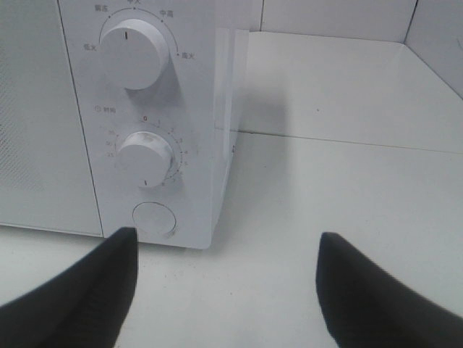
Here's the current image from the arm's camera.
<question>The microwave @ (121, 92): left or right of the hand?
1: right 2: left</question>
<answer>2</answer>
<question>Would moving the gripper 60 mm in its pointing direction leave it still before the microwave?
1: No 2: Yes</question>
<answer>2</answer>
